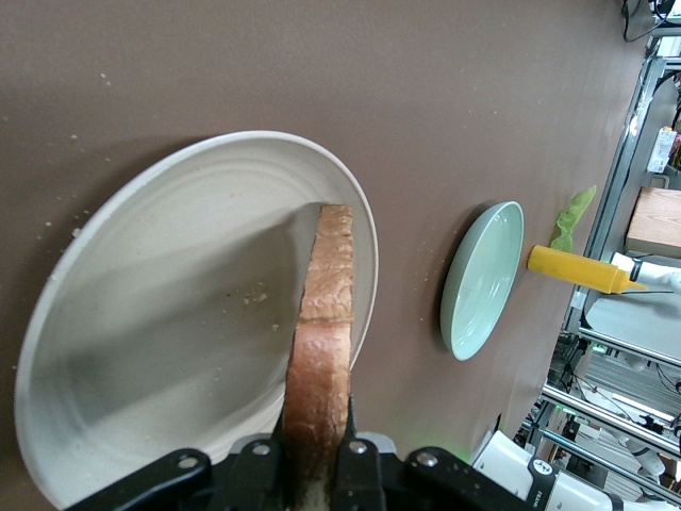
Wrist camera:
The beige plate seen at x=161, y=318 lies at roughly 18.4cm from the camera.
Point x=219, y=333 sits 21.4cm from the camera.
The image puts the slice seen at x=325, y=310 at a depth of 14.0cm.
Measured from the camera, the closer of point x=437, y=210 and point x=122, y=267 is point x=122, y=267.
